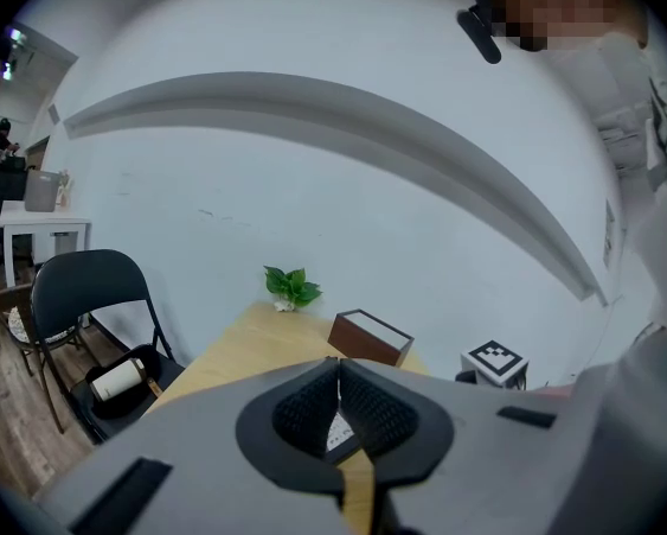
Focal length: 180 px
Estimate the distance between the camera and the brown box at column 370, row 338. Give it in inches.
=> About 16.8 inches
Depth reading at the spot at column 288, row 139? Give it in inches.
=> About 23.0 inches
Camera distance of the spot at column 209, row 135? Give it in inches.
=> About 22.4 inches
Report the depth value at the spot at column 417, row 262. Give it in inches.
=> About 25.6 inches
